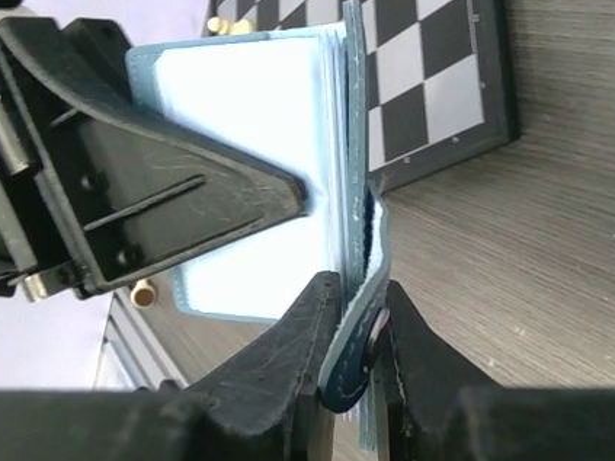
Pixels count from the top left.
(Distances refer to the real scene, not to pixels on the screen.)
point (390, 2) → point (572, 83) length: 5.0in
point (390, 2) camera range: 13.9in
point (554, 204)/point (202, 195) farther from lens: point (554, 204)
